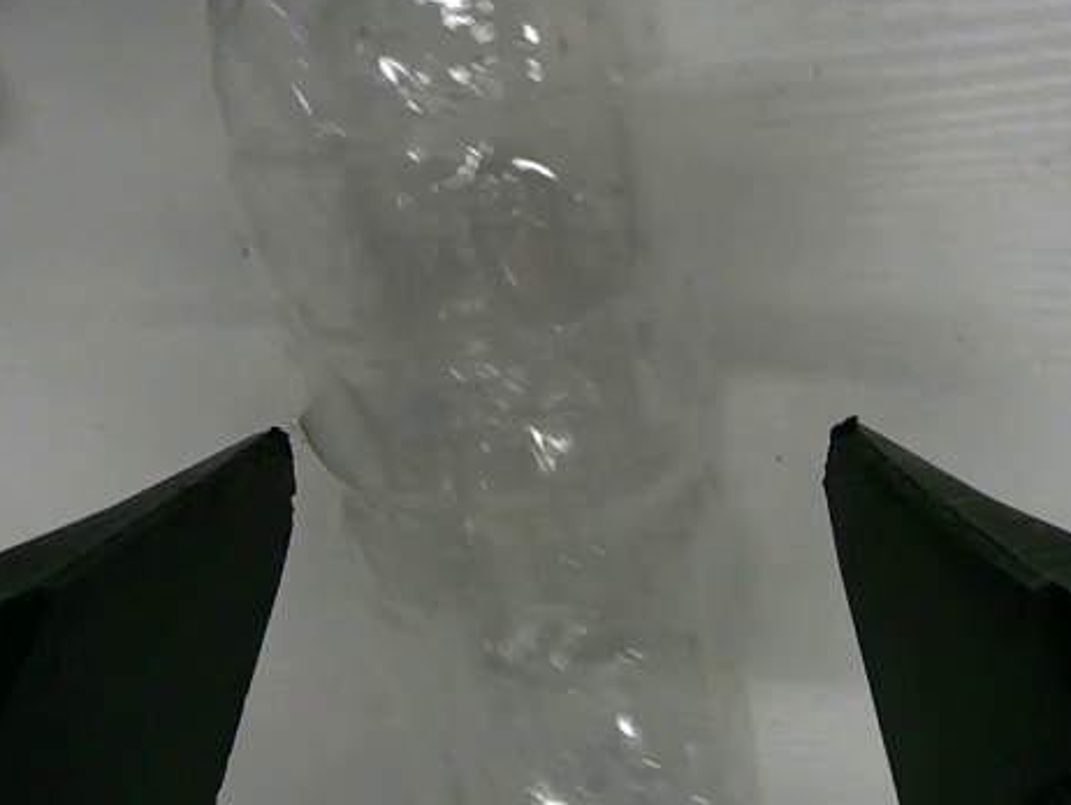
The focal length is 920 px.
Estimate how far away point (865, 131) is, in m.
0.15
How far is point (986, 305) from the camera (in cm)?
16.4
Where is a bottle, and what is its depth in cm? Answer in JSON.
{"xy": [434, 19], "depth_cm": 15.4}
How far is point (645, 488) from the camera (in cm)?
18.7
